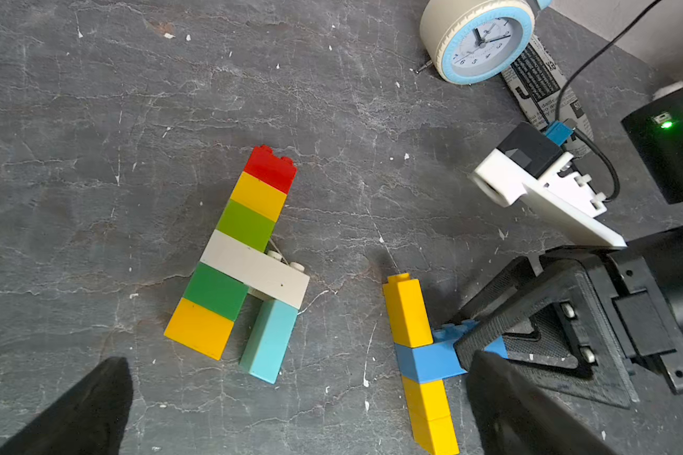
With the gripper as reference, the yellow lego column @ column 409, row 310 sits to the right.
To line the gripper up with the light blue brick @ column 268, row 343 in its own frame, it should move 1.8 cm left and 7.5 cm down.
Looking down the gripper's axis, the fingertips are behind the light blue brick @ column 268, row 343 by 7.4 cm.
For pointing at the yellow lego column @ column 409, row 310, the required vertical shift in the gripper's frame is down.
